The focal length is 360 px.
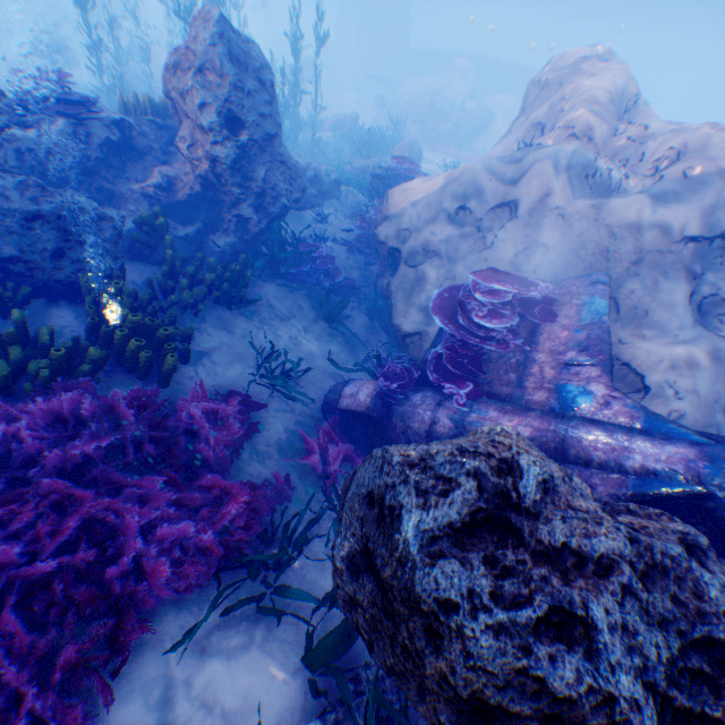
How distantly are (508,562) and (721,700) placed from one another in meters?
0.95

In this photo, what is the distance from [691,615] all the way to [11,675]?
154 inches

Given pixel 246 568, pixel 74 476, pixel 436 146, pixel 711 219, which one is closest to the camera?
pixel 74 476

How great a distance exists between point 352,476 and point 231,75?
775cm

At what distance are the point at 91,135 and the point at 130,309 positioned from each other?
4506mm

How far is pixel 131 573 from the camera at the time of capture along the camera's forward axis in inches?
136

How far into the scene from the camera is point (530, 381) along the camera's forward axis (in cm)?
457

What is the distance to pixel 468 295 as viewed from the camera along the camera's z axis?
5320 mm

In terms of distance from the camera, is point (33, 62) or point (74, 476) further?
point (33, 62)

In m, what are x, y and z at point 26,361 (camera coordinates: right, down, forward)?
(-3.94, -0.01, 4.25)

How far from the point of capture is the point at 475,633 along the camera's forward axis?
68.6 inches

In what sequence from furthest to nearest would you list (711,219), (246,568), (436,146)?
1. (436,146)
2. (711,219)
3. (246,568)

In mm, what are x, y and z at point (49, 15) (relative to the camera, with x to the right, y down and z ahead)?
(-29864, -33104, 34562)

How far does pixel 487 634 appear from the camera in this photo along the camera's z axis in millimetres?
1733

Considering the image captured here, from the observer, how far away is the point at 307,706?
3268 mm

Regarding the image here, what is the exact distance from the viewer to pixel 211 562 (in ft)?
12.2

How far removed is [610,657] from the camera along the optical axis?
1625mm

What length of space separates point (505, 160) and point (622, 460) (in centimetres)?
609

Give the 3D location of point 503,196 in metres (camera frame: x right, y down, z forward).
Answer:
(2.71, -3.19, 6.98)

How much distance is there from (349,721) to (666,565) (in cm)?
270

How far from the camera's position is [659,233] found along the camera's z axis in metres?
5.36

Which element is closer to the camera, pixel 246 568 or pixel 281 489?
pixel 246 568

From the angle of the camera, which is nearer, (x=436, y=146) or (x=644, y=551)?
(x=644, y=551)
